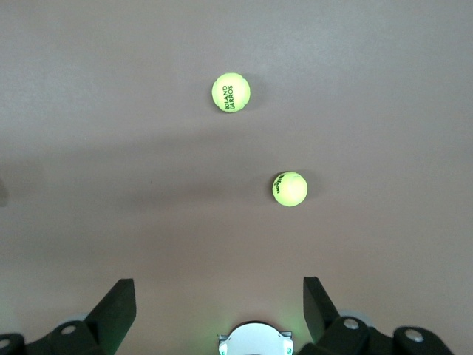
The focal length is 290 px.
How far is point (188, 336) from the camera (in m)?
0.73
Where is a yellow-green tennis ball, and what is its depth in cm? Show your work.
Position in the image: (230, 89)
Edge pixels: (217, 78), (244, 105)
Size in the image = sqrt((244 - 217)^2 + (105 - 78)^2) = 38 px
Physical size ≈ 6.5 cm
Distance = focal length * physical size / size in the image = 290 * 6.5 / 38 = 49.6 cm
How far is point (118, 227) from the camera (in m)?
0.64
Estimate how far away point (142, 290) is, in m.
0.69
